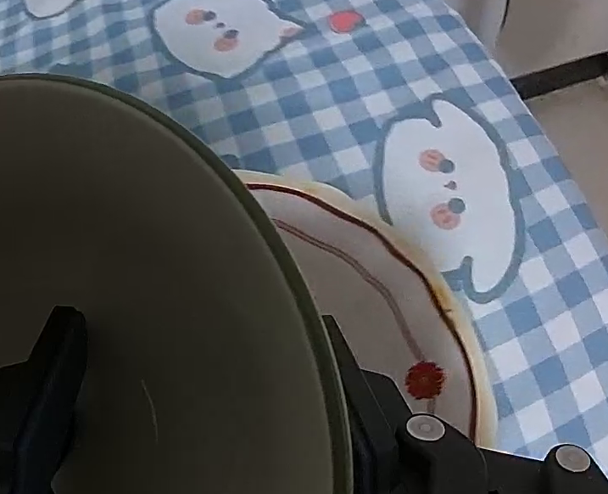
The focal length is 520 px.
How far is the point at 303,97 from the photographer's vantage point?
27.6 centimetres

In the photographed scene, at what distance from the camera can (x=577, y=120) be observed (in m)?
1.145

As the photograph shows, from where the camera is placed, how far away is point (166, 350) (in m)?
0.097

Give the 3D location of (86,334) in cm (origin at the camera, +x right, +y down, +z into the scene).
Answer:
(-4.7, 2.0, 10.7)

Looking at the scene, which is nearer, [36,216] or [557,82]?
[36,216]

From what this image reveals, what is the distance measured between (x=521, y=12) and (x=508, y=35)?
0.062 meters

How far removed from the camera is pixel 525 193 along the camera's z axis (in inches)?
9.51

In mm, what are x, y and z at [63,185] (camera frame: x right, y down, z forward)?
(-47, -12, 94)

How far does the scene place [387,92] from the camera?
0.275 m

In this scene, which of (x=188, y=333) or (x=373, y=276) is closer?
(x=188, y=333)

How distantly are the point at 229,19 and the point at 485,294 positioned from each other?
22.8 centimetres

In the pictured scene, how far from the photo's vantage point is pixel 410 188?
0.247m

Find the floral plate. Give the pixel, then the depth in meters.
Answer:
(416, 331), 0.164 meters

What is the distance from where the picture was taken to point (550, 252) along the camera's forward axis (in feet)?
0.747

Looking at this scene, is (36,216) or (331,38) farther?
(331,38)

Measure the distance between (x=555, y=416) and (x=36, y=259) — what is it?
202 millimetres

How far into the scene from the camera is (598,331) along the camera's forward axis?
20.9 centimetres

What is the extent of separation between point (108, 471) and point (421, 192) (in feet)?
0.624
